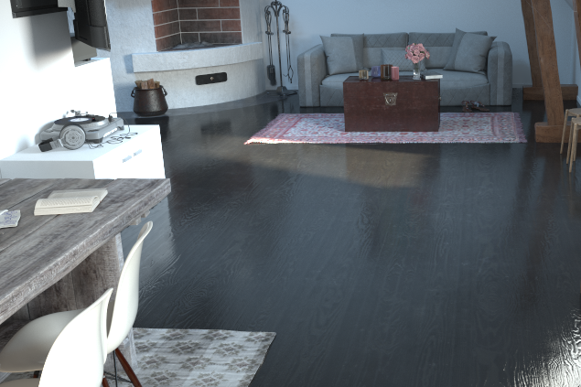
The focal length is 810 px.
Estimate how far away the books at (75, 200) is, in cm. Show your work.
Endpoints: (36, 203), (103, 198)
Real size ≈ 25.4 cm
Size in the image = √((103 - 36)² + (203 - 198)²) = 67 px
Depth = focal length × real size / size in the image = 810 × 25.4 / 67 = 307.1 cm
